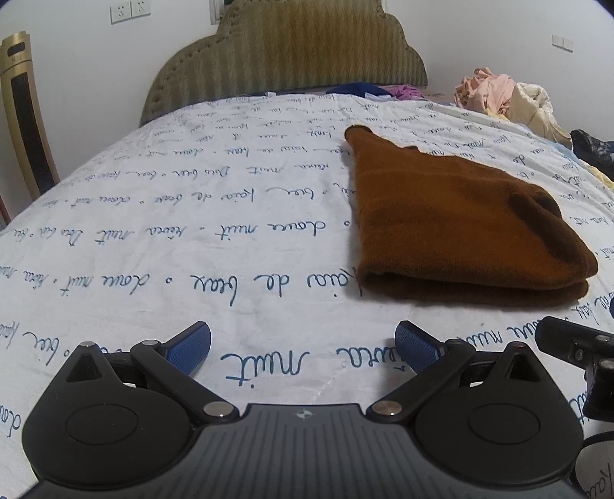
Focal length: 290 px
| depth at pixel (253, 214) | 26 cm |
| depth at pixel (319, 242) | 23 cm |
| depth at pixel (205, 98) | 108 cm |
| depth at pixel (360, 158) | 31 cm |
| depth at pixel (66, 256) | 21 cm |
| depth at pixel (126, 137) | 60 cm |
